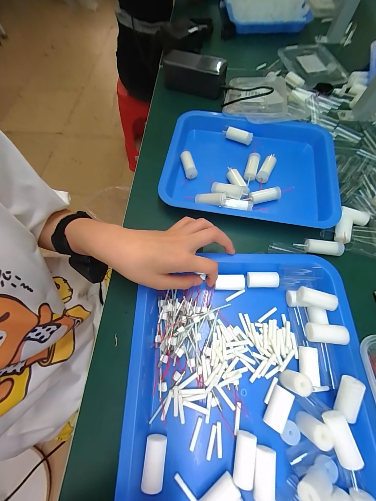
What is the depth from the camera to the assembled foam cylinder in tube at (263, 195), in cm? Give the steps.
Edge pixels: (248, 199), (281, 192)
Physical size across the view ≈ 5.5 cm
Size in the image = sqrt((281 - 248)^2 + (199 - 192)^2) = 34 px
Focal length ≈ 210 px
Depth = focal length * physical size / size in the image = 210 * 5.5 / 34 = 34.0 cm
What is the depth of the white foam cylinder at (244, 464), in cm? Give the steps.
Edge pixels: (247, 431), (242, 489)
Physical size across the view ≈ 6.1 cm
Size in the image = sqrt((247 - 242)^2 + (489 - 431)^2) = 58 px
Depth = focal length * physical size / size in the image = 210 * 6.1 / 58 = 22.1 cm
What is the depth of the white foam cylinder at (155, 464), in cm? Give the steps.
Edge pixels: (157, 433), (150, 495)
Physical size across the view ≈ 6.3 cm
Size in the image = sqrt((157 - 150)^2 + (495 - 433)^2) = 62 px
Depth = focal length * physical size / size in the image = 210 * 6.3 / 62 = 21.3 cm
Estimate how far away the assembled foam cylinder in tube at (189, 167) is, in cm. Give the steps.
Edge pixels: (184, 150), (193, 179)
Physical size across the view ≈ 5.2 cm
Size in the image = sqrt((193 - 184)^2 + (179 - 150)^2) = 30 px
Depth = focal length * physical size / size in the image = 210 * 5.2 / 30 = 36.4 cm
